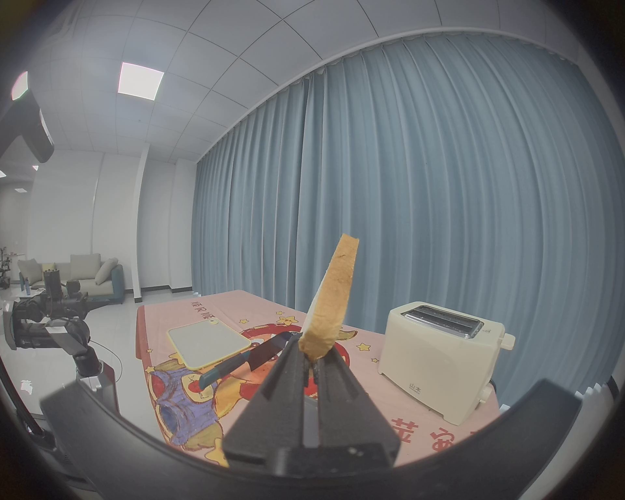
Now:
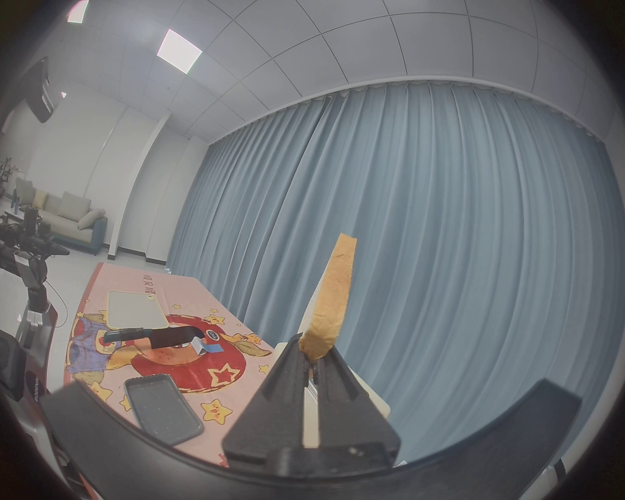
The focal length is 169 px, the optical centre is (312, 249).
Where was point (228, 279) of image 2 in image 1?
[265, 283]
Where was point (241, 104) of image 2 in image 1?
[218, 112]
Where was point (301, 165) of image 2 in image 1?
[305, 152]
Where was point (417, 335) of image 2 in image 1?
[467, 280]
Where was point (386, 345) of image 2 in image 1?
[442, 296]
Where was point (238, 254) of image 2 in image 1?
[267, 256]
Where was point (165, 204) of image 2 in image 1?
[174, 233]
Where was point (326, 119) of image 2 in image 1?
[313, 101]
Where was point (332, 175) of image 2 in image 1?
[340, 153]
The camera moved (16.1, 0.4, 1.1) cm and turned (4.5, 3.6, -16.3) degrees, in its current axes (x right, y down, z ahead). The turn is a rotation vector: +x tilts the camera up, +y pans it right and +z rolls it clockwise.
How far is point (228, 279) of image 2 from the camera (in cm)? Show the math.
In image 1: (265, 283)
Lens distortion: too large to triangulate
Depth ≈ 148.9 cm
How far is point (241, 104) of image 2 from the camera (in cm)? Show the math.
In image 1: (218, 112)
Lens distortion: too large to triangulate
Depth ≈ 180.0 cm
